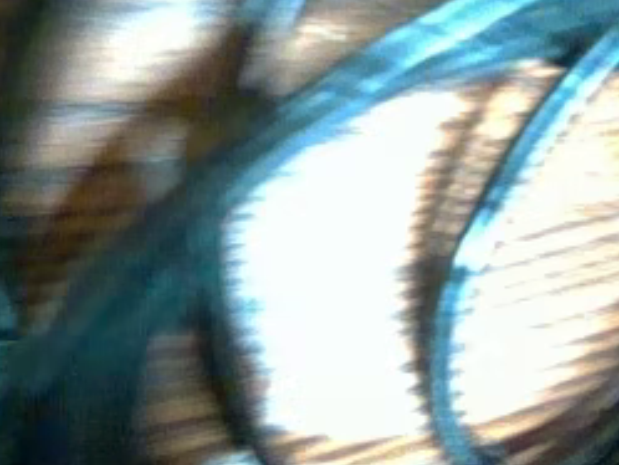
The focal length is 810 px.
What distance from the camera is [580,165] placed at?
10.7 cm

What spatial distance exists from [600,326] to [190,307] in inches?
2.60

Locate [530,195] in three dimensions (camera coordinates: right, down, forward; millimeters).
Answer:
(29, -5, 105)

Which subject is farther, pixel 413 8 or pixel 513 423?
pixel 513 423

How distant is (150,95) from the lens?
0.079 m

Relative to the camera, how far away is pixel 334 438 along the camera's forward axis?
109 millimetres

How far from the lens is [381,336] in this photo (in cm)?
10.4

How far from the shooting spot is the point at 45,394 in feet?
0.282

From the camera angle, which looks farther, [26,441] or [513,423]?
[513,423]

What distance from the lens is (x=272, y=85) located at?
8.4cm

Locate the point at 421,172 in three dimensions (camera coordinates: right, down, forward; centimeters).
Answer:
(1.3, -0.7, 9.7)

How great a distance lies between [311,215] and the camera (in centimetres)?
9.2

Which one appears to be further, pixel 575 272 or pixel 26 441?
pixel 575 272

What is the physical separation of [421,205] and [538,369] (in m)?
0.038

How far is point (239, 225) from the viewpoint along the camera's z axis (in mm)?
89

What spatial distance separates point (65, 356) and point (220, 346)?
18 mm

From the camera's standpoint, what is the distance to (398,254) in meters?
0.100

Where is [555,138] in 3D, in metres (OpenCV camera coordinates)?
(0.031, -0.012, 0.102)

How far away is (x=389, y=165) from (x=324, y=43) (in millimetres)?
17

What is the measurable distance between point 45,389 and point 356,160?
4.2 centimetres
